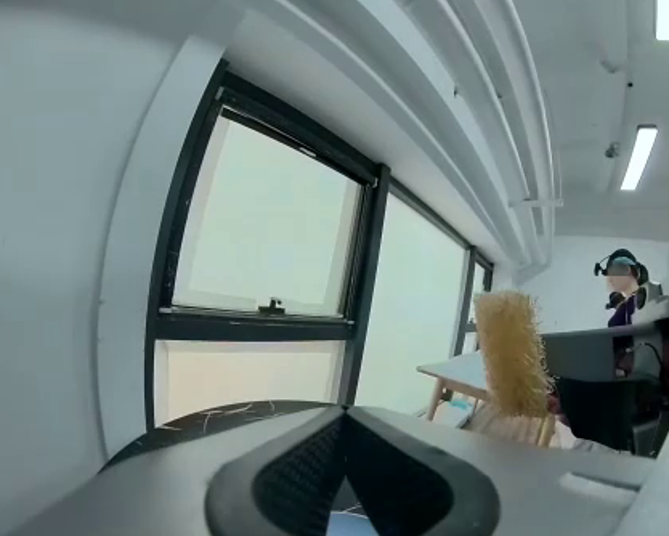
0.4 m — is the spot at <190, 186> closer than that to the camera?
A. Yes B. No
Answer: B
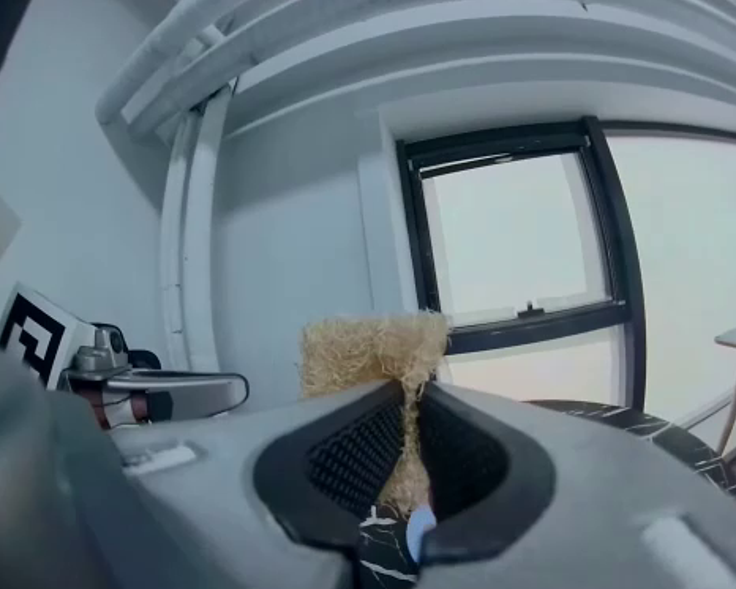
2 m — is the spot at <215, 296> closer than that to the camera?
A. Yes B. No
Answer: A
